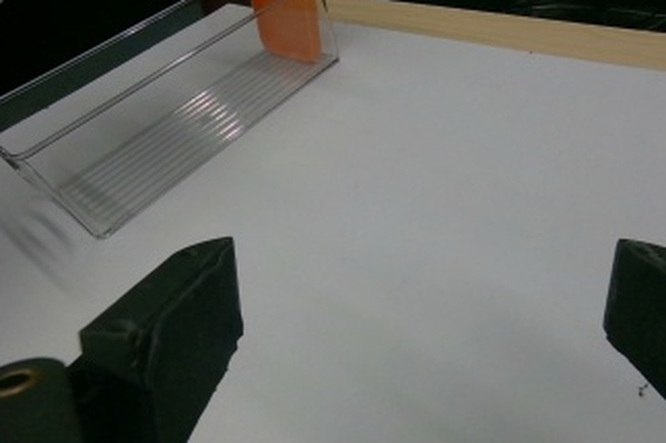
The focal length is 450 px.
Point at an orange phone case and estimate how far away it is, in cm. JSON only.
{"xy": [287, 21], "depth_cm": 36.7}
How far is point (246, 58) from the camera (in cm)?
43.7
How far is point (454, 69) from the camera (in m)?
0.362
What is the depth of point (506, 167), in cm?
27.4
